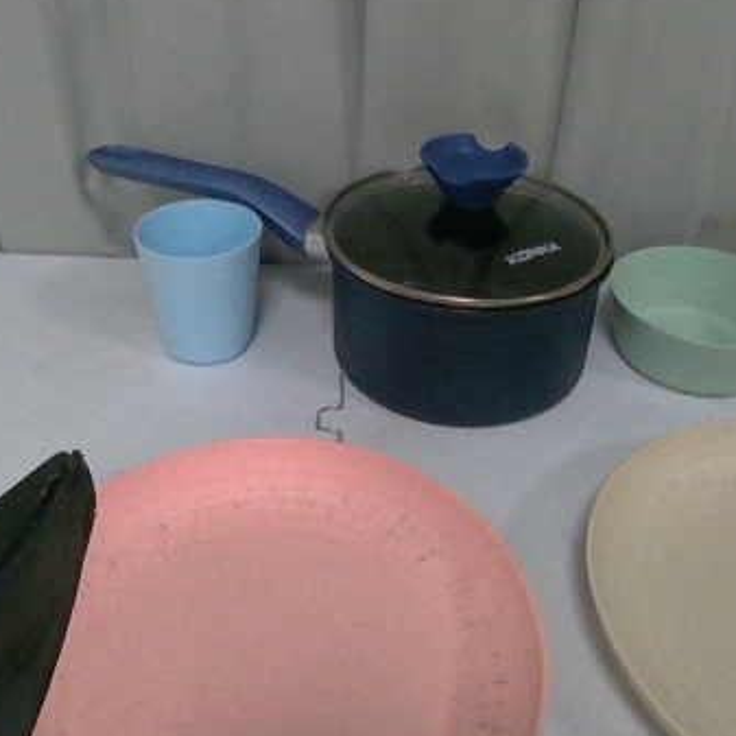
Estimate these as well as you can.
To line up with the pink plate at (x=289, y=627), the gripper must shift left.
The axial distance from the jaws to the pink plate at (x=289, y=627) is 176mm.
